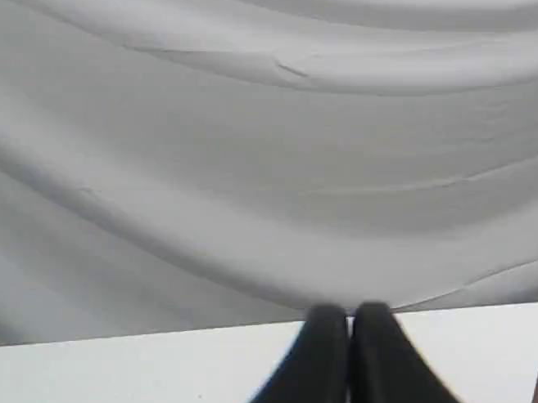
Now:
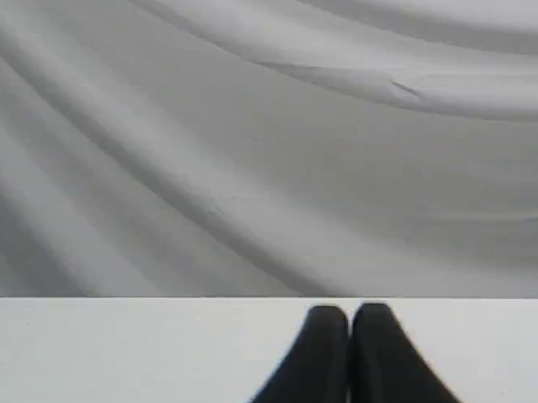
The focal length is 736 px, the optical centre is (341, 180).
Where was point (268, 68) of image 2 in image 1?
[144, 54]
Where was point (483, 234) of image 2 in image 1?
[378, 206]
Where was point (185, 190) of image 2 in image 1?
[64, 184]
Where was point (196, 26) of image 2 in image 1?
[59, 12]
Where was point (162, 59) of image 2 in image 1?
[24, 49]
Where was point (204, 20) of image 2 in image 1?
[68, 5]
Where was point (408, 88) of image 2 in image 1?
[295, 69]
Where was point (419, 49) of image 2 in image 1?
[305, 30]
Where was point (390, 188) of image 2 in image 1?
[283, 168]
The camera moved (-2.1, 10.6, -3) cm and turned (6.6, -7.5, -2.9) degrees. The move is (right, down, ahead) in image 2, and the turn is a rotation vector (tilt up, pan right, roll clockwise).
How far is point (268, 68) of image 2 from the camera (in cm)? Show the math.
Same point in image 1: (144, 54)
Lens distortion: small
Without the rotation = (144, 54) rotated by (-6.6, 7.5, 2.9) degrees = (250, 135)
Disparity in y = 135 − 68 = 67 px
Pixels from centre = 135 − 180 = -45 px
Depth = (focal length × move down − pixels from centre × move ahead) ÷ disparity = (736 × 10.6 − (-45) × (-3)) ÷ 67 = (7801.6 − 135) ÷ 67 = 7666.6 ÷ 67 = 114.4 cm
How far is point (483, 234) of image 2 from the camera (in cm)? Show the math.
Same point in image 1: (378, 206)
Lens distortion: small
Without the rotation = (378, 206) rotated by (-6.6, 7.5, 2.9) degrees = (473, 297)
Disparity in y = 297 − 234 = 63 px
Pixels from centre = 297 − 180 = 117 px
Depth = (focal length × move down − pixels from centre × move ahead) ÷ disparity = (736 × 10.6 − 117 × (-3)) ÷ 63 = (7801.6 − (-351)) ÷ 63 = 8152.6 ÷ 63 = 129.4 cm
